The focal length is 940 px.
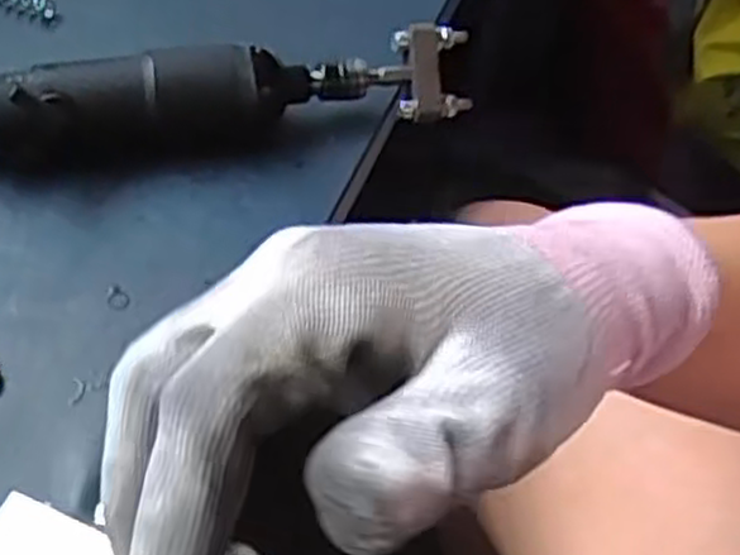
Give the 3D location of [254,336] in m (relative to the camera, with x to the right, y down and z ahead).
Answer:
(-0.023, 0.012, 0.183)

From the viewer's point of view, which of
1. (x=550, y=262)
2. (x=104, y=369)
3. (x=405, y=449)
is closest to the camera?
(x=405, y=449)

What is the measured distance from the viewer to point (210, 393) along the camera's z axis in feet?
0.583

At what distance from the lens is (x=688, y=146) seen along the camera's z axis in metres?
1.361

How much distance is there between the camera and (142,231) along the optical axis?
39.0 cm

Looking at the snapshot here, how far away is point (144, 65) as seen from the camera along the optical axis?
1.306 ft

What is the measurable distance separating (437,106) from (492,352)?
272 millimetres

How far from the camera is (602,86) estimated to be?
122.3cm

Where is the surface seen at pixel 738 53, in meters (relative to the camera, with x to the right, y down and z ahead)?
(0.353, -0.218, 0.998)

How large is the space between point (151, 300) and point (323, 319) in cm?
19.8

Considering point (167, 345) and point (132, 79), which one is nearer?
point (167, 345)

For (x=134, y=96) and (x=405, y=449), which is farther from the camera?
(x=134, y=96)

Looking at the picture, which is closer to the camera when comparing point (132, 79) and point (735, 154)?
point (132, 79)

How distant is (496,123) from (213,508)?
3.777 ft

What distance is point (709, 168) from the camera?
1.385 m

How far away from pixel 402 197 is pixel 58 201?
569 millimetres

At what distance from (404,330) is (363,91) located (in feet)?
0.868

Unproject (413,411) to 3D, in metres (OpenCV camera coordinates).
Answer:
(0.008, 0.026, 0.185)

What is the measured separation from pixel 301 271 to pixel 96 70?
0.796 ft

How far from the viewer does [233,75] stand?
411 millimetres

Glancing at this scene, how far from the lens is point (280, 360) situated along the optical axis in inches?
7.22

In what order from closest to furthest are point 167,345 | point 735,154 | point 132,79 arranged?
point 167,345 → point 132,79 → point 735,154

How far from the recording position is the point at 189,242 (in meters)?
0.394
